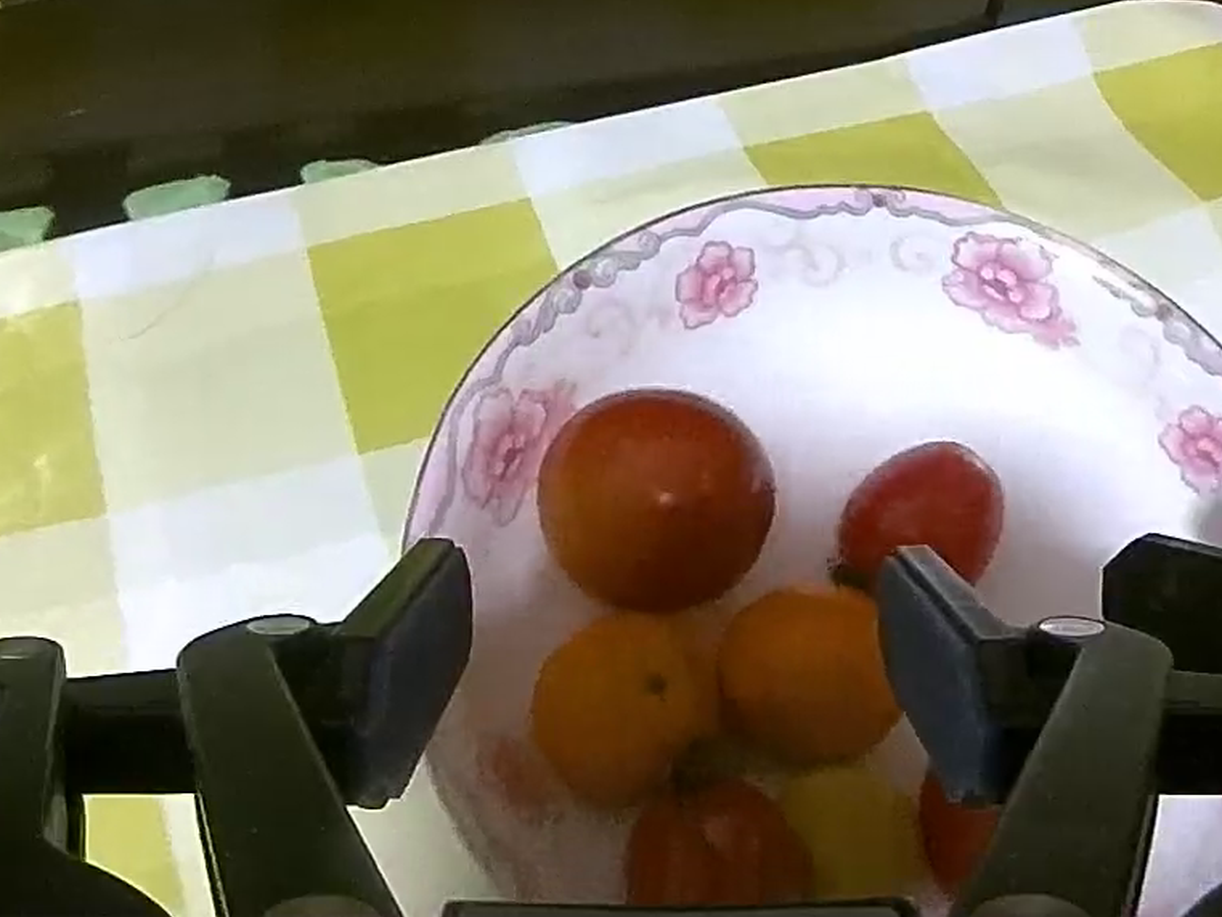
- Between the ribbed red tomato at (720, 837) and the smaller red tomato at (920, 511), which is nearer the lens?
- the ribbed red tomato
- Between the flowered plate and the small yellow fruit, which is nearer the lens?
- the small yellow fruit
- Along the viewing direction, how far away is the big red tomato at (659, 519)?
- around 19.8 cm
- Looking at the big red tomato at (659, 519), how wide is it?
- around 4.2 cm
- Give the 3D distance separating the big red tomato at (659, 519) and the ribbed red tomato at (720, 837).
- around 5.4 cm
